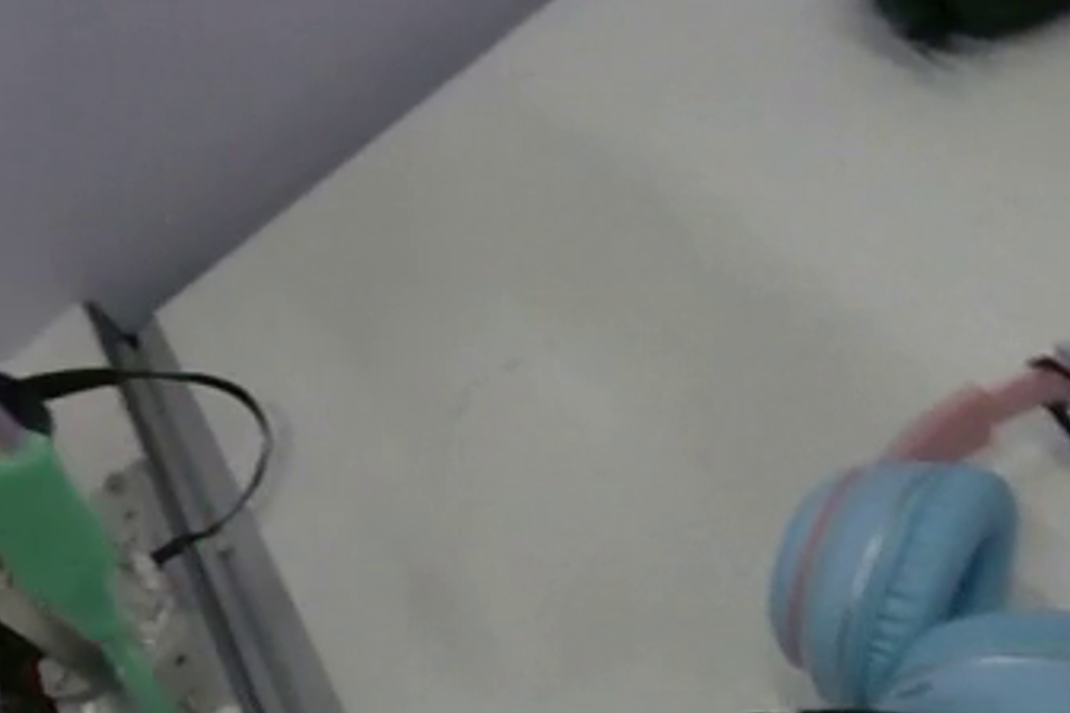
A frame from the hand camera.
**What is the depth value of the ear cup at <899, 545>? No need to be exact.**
Approx. 14 in

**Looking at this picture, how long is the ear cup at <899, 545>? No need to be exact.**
Approx. 3 in

